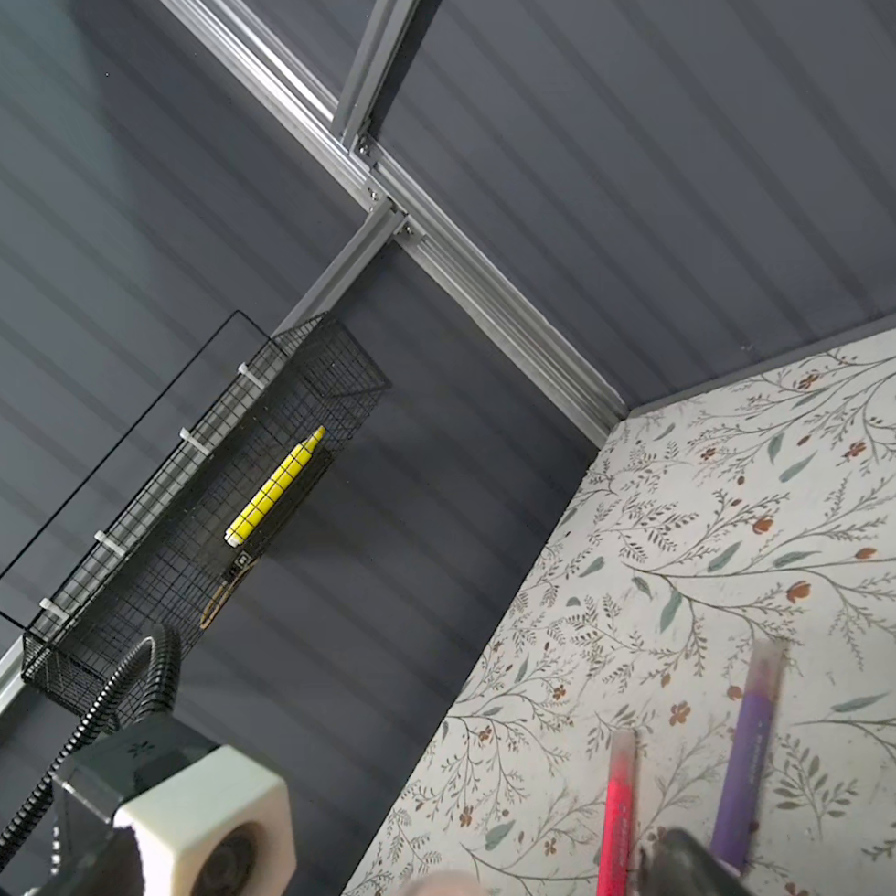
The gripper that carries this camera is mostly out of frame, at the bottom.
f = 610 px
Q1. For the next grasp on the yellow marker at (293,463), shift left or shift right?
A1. left

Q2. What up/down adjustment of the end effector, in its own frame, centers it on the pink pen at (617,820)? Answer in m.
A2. 0.238 metres down

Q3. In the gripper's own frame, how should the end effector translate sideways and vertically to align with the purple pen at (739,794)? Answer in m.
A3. 0.180 metres right, 0.181 metres down

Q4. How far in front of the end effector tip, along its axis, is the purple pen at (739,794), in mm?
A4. 169 millimetres

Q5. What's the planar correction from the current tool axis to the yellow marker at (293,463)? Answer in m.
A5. 0.092 metres left, 0.105 metres down

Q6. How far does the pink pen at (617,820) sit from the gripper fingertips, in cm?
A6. 33.8 centimetres

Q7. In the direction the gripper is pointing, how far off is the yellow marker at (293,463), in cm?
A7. 41.8 centimetres

